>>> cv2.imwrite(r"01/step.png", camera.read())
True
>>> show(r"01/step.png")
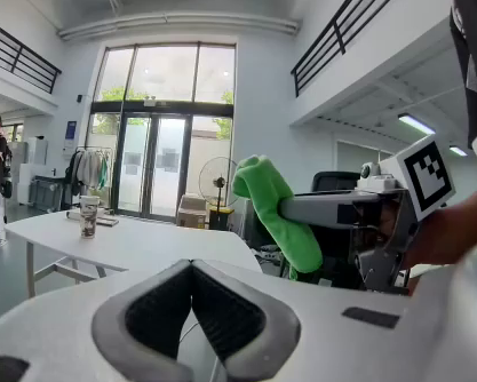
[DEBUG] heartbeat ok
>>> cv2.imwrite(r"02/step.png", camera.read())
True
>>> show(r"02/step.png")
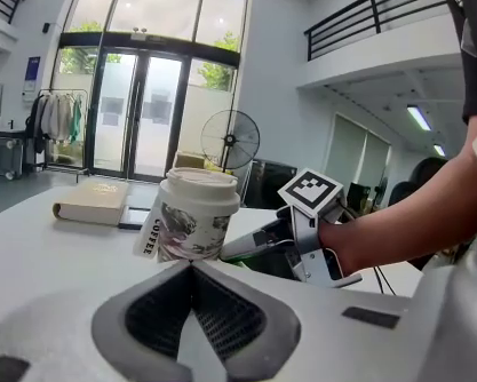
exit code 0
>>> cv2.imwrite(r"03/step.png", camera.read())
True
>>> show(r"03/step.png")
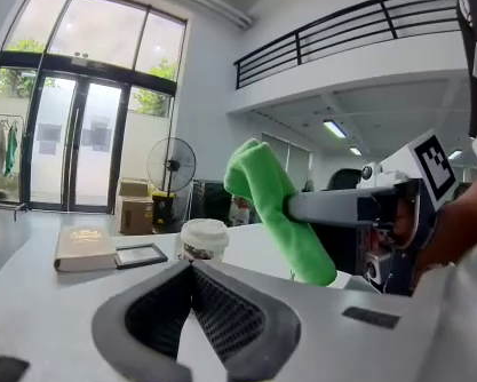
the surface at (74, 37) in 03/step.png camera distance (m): 1.40
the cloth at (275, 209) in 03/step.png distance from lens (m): 0.16
